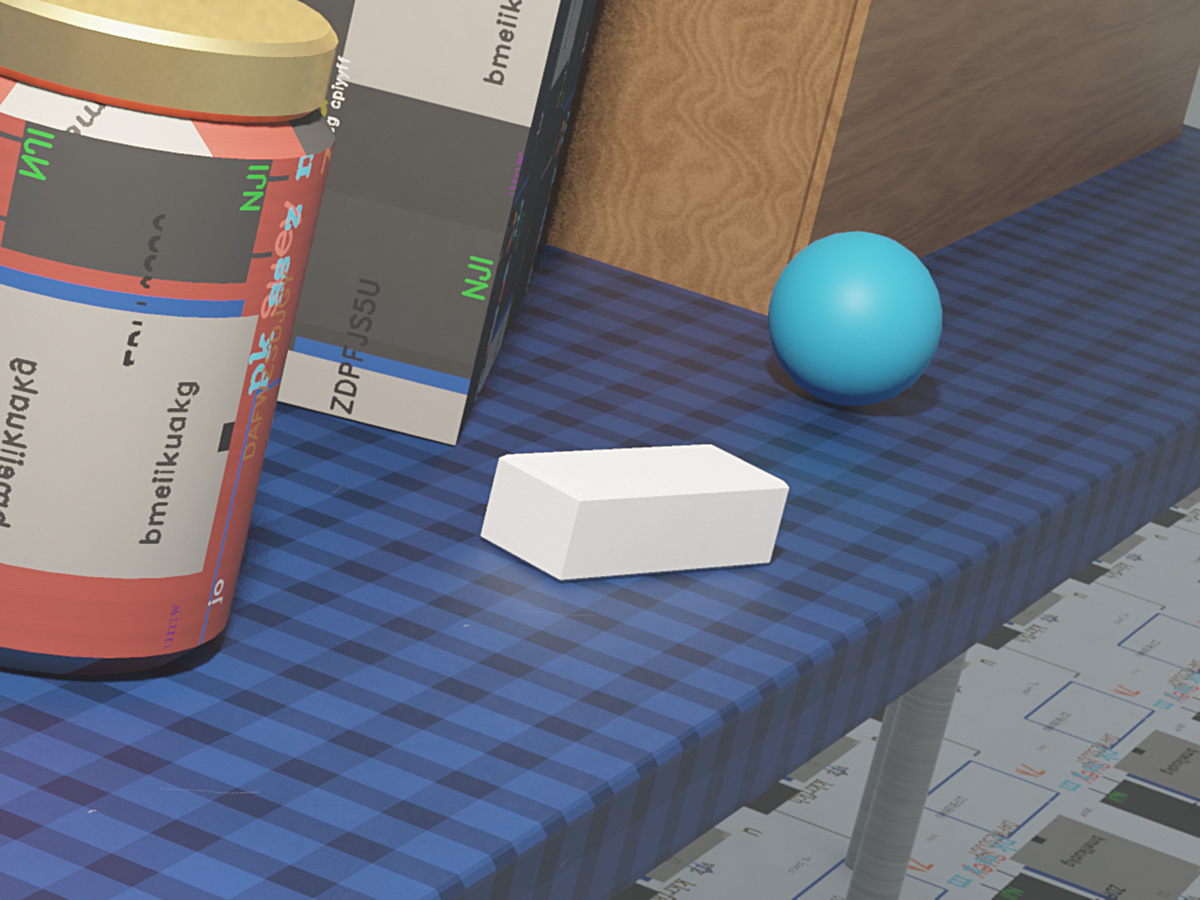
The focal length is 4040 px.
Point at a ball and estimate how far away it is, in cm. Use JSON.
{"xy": [855, 318], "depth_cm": 104.3}
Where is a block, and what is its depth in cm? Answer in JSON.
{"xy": [633, 511], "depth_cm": 87.4}
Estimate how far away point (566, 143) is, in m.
1.161
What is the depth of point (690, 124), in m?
1.146
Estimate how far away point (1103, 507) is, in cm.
107.7
